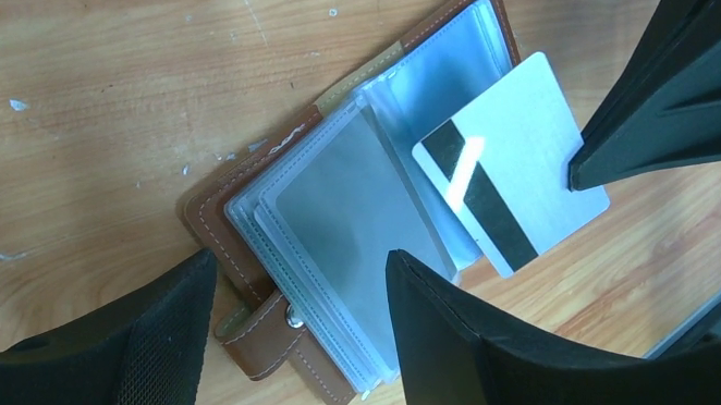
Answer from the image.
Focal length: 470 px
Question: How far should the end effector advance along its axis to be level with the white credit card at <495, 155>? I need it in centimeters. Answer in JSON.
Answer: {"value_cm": 4.2}

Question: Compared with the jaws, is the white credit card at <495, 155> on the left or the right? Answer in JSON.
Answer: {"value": "right"}

